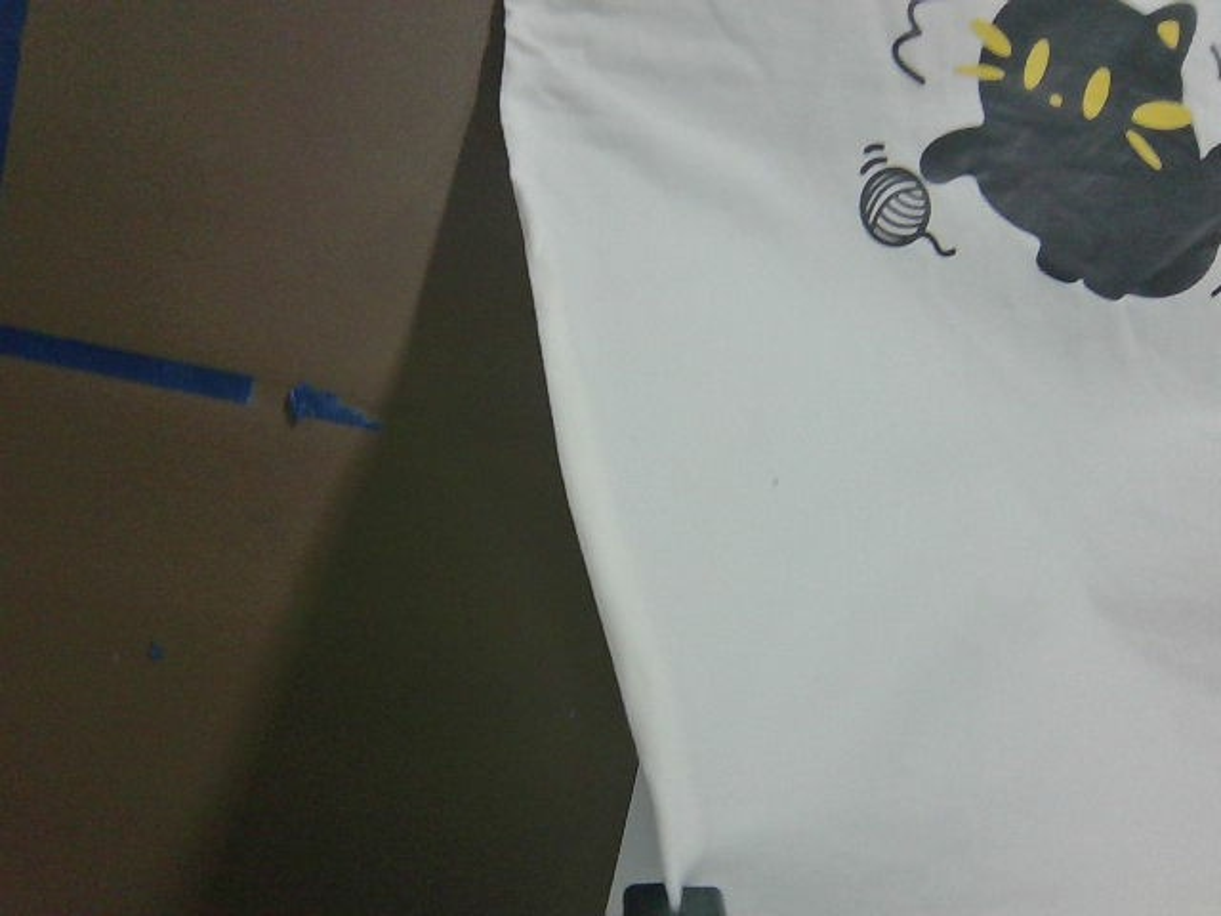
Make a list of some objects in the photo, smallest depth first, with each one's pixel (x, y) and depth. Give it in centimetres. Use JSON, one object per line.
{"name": "blue tape", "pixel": [168, 374], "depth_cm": 30.4}
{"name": "blue tape", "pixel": [304, 401], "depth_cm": 31.6}

